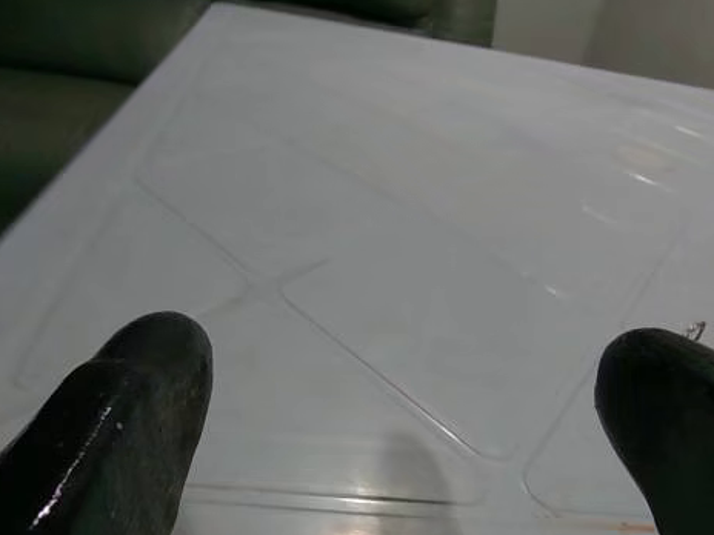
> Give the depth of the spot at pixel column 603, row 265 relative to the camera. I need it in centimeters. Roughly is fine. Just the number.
31
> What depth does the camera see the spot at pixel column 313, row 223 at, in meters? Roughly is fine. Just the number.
0.29
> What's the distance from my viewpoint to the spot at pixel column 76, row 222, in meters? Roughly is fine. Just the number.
0.25
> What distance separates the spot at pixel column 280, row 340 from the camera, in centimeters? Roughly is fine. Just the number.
21
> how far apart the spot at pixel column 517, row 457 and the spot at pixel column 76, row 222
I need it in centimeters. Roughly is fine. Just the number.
19
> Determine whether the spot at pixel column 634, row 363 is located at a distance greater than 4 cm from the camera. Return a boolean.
True
